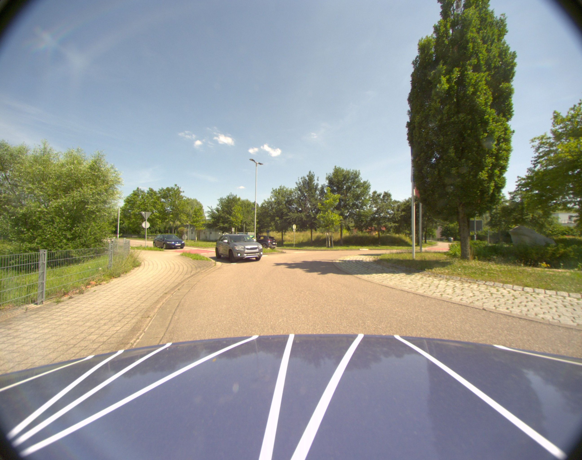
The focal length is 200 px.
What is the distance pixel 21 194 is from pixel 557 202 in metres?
41.3

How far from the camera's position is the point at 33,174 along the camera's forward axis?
10.5m

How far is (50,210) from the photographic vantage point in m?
10.8

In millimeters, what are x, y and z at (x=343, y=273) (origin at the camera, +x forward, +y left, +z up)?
(8193, -2047, -1665)

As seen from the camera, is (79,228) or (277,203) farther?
(277,203)

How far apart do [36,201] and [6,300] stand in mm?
11666

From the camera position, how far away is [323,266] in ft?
32.8

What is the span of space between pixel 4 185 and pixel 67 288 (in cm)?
1323

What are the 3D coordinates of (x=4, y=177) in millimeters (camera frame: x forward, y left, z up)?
(10524, 14801, 2801)

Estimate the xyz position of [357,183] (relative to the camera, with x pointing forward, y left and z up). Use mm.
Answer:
(31381, -10079, 7412)

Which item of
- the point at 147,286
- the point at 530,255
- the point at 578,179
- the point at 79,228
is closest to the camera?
the point at 147,286

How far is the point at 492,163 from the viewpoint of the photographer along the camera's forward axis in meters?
6.43

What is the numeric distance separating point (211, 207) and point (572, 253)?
46.0m

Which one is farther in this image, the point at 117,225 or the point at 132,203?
the point at 132,203

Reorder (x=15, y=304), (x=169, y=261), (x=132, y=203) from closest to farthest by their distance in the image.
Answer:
(x=15, y=304)
(x=169, y=261)
(x=132, y=203)

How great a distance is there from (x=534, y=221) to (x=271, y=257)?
3428cm

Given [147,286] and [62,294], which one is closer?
[62,294]

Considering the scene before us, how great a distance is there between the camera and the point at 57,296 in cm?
484

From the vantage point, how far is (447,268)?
25.1ft

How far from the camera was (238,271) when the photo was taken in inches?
355

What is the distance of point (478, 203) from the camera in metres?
6.88

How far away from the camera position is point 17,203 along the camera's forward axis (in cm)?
1115

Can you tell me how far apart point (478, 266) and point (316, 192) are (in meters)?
27.0
